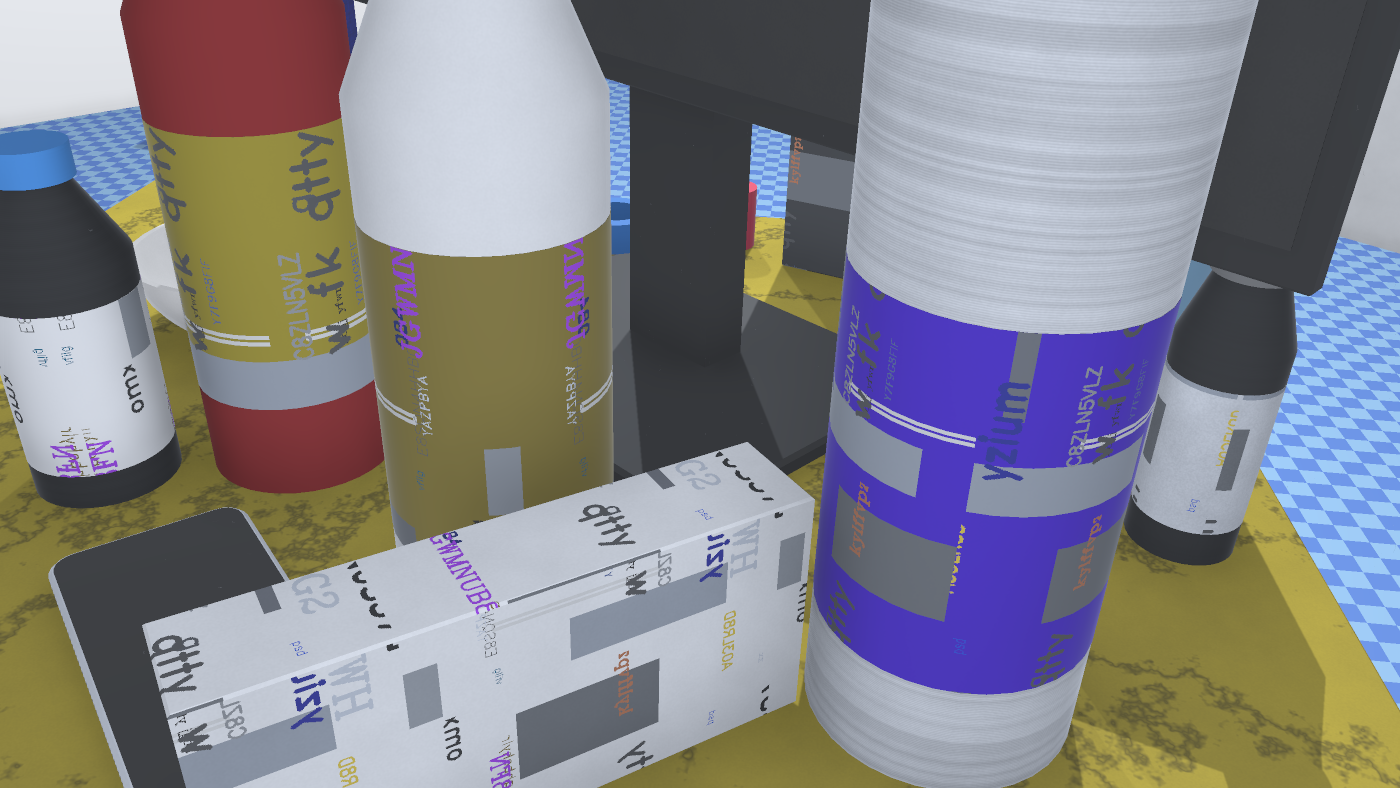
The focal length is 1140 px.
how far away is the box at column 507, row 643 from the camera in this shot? It's about 298 millimeters away.
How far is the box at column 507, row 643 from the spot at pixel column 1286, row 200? I'd say 251 millimeters.
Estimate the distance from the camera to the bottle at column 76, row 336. It's about 426 millimeters away.
